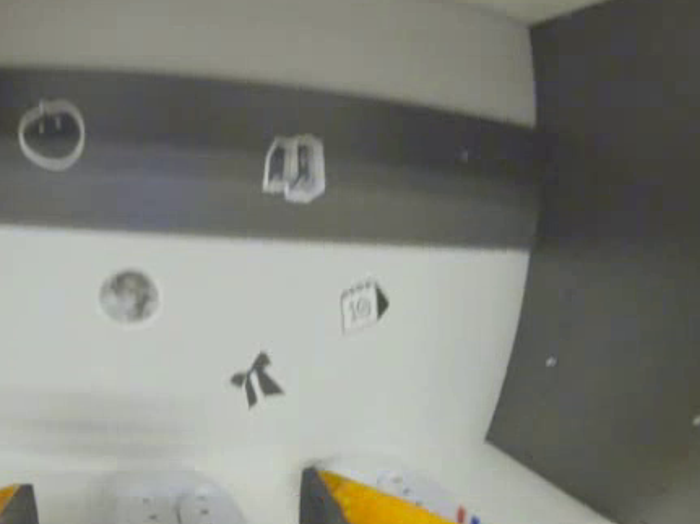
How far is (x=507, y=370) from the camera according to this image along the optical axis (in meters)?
0.485

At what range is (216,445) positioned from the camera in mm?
419

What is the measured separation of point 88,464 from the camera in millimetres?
375

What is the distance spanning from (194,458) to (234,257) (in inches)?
8.13

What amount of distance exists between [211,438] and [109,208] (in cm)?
24.0

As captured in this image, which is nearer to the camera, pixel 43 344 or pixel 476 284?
pixel 43 344

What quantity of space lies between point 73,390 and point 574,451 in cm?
42.5

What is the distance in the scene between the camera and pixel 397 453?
47.5 centimetres

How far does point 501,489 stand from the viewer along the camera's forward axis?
15.94 inches

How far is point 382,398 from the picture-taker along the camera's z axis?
1.541 feet

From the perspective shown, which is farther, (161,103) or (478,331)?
(478,331)

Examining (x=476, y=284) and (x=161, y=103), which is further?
(x=476, y=284)

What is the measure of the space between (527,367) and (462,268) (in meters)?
0.123

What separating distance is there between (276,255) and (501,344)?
0.826ft

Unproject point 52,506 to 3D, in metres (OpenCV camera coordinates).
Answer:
(-0.201, 0.216, 0.302)

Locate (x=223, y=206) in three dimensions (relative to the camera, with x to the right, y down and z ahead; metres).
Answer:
(-0.095, -0.048, 0.383)

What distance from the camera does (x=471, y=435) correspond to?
50.8 cm

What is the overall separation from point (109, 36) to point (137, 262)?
201 millimetres

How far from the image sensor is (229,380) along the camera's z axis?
41.4 cm

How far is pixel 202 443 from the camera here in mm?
415

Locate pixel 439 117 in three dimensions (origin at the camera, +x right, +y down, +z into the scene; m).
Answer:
(0.085, -0.138, 0.438)
